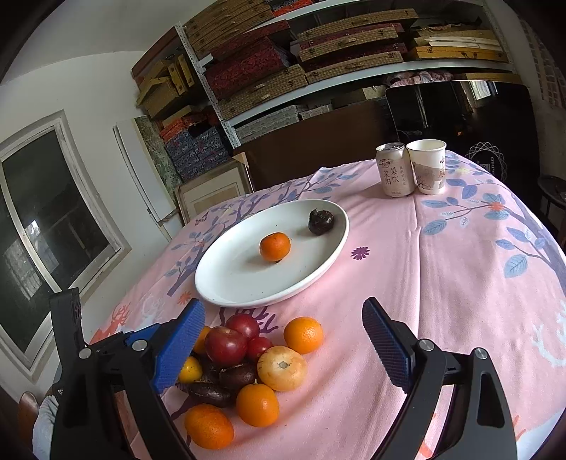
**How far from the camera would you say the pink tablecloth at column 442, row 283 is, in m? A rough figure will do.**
Approximately 0.18 m.

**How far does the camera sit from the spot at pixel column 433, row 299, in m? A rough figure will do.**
Somewhere near 0.17 m.

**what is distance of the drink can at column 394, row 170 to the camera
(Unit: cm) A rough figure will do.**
I'd estimate 32 cm.

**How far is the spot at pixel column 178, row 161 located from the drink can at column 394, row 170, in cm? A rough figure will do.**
Somewhere around 162 cm.

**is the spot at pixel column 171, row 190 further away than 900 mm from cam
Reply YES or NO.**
YES

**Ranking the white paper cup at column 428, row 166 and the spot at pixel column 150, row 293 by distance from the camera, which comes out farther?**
The spot at pixel column 150, row 293 is farther.

